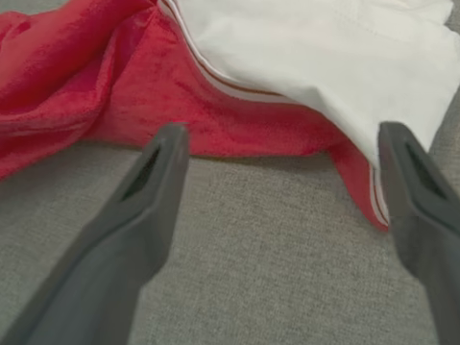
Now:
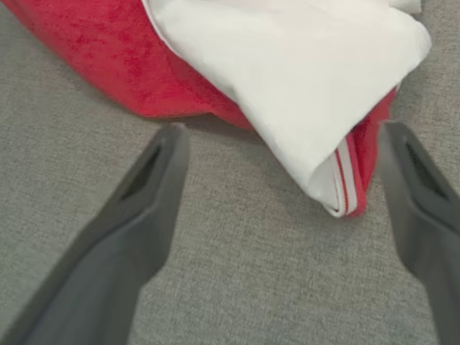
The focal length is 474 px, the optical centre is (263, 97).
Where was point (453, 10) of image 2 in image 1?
hidden
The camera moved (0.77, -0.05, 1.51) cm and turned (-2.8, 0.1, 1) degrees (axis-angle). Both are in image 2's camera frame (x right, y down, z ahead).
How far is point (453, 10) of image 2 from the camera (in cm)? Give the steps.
In image 1: hidden, so can't triangulate
Depth: about 24.6 cm
